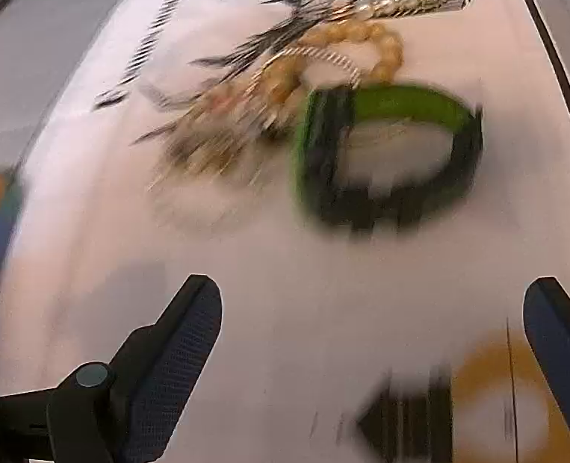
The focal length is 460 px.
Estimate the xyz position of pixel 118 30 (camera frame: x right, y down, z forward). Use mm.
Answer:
(-138, -150, 323)

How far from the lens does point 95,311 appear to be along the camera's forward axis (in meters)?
0.192

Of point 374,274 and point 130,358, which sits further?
point 374,274

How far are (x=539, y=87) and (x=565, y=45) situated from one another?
0.118 feet

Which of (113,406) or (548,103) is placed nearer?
(113,406)

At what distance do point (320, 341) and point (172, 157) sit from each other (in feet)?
0.394

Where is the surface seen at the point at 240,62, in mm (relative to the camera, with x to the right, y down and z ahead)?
(-27, -94, 247)

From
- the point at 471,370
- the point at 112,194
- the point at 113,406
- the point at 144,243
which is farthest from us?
the point at 112,194

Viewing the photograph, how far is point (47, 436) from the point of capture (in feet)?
0.238

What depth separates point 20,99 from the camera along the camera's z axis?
324mm

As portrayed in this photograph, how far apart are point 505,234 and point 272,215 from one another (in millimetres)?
91

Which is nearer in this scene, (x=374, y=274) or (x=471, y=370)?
(x=471, y=370)

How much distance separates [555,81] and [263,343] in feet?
0.547

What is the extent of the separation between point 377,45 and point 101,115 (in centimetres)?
17.2

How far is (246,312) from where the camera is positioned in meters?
0.169

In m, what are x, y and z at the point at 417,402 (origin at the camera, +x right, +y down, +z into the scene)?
(0.039, 0.055, 0.134)

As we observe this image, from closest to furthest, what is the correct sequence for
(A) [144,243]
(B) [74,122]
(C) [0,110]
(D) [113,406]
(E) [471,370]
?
1. (D) [113,406]
2. (E) [471,370]
3. (A) [144,243]
4. (B) [74,122]
5. (C) [0,110]

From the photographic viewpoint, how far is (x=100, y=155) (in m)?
0.244

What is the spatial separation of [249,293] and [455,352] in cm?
7.7

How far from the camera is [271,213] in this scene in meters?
0.187

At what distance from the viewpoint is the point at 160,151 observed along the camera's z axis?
22.9 cm

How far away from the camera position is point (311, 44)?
0.767ft

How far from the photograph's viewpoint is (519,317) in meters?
0.134
